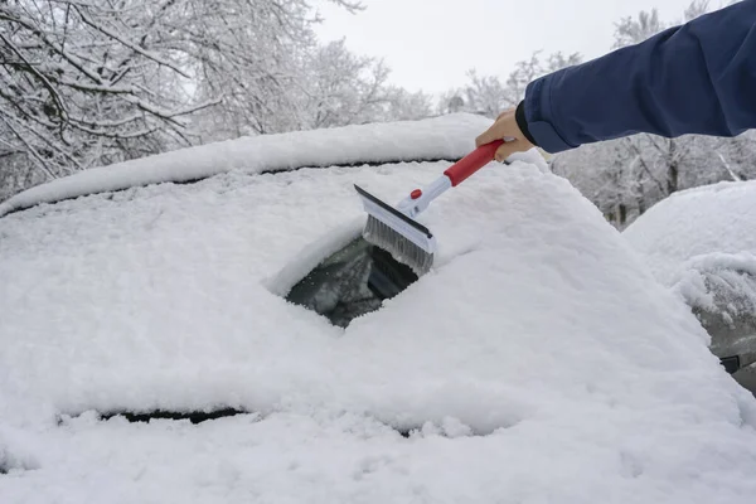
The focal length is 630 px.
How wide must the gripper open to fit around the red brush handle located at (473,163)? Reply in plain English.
The real-world width of the red brush handle located at (473,163) is close to 0.031 meters.
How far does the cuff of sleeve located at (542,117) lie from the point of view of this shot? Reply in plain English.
The cuff of sleeve located at (542,117) has a depth from the camera of 1.026 meters.
